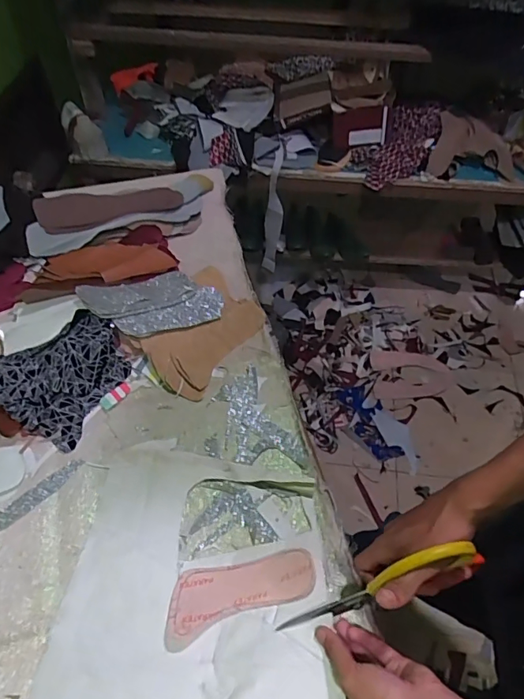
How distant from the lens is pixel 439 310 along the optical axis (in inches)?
70.38

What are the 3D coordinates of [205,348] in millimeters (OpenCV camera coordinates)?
(-86, -2, 737)

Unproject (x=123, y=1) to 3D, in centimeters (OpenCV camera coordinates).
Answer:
(-30.5, -76.6, 106.1)

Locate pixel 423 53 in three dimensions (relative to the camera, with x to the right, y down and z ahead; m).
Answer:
(0.358, -0.657, 1.068)

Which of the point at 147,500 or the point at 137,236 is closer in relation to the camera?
the point at 147,500

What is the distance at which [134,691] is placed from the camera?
0.483m

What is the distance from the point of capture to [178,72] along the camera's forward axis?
1.295m

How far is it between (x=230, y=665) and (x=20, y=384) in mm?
423

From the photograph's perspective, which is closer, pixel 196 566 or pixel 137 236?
pixel 196 566

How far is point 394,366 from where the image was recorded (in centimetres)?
163.7

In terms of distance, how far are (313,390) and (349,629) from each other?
109.8cm

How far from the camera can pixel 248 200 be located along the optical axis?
148.5cm

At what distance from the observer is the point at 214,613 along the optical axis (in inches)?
20.27

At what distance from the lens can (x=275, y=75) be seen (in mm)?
1287

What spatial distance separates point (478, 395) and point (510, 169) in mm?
697

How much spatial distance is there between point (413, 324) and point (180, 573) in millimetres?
1387

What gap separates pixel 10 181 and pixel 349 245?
115.1cm

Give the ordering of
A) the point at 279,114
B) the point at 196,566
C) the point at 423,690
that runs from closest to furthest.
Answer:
the point at 423,690 → the point at 196,566 → the point at 279,114

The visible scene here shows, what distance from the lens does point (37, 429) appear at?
0.638 meters

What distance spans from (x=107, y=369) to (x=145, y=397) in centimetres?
6.6

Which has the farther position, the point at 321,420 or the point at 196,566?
the point at 321,420

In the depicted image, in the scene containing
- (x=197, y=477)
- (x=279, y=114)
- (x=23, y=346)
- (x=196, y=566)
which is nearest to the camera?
(x=196, y=566)

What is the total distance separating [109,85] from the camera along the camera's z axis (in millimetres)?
1300
